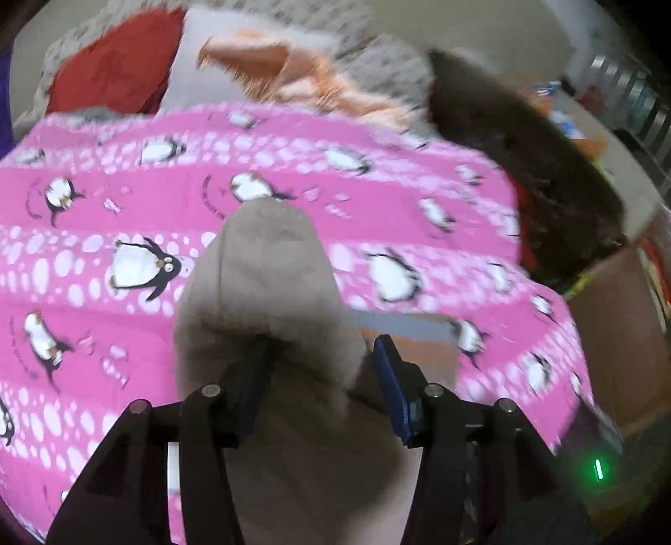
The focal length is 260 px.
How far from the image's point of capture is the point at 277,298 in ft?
0.388

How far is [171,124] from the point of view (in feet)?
0.763

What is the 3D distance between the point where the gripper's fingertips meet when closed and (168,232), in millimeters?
132

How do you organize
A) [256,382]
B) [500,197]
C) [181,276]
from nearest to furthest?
[256,382]
[181,276]
[500,197]

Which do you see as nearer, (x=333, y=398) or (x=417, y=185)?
(x=333, y=398)

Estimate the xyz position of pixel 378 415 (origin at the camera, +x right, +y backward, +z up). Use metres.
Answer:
(0.027, -0.112, -0.069)

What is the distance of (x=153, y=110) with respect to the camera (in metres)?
0.397

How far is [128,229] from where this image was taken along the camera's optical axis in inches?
5.84

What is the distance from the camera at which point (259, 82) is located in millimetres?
395

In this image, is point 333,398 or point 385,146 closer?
point 333,398

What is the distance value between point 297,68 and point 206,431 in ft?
1.719

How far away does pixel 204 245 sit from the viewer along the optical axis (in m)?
0.163

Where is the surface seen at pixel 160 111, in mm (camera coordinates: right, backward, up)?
(-367, -407, 369)

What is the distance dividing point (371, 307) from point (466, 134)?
87.7 centimetres

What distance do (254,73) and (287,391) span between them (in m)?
0.534

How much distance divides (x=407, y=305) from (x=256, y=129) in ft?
0.810

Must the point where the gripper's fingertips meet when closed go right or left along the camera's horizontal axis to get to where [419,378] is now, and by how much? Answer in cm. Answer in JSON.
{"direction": "right", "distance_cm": 3.5}

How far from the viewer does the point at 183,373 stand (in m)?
0.105

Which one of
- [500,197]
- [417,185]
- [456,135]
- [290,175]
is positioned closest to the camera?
[290,175]

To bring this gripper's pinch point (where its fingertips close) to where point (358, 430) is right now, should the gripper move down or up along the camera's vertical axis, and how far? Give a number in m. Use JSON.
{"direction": "down", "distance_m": 0.041}

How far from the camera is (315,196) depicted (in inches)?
8.49

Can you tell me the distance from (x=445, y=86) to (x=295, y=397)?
1115 mm

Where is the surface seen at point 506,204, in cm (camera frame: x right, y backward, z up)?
(35.6, -39.7, 13.9)

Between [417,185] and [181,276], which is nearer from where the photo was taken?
[181,276]

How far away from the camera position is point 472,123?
675 millimetres

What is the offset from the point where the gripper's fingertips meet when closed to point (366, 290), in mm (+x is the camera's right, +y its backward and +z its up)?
(32, -61, 24)

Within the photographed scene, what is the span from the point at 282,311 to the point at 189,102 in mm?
546
